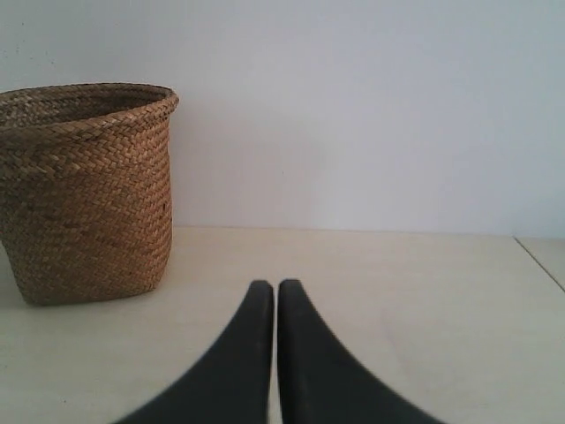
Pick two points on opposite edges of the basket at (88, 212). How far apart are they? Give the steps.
Actual span ≈ 30.1 cm
Edges: (89, 84), (89, 301)
Span in pixels = 301 − 84 = 217 px
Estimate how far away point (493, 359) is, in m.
0.46
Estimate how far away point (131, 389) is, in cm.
42.0
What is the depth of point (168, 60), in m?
0.61
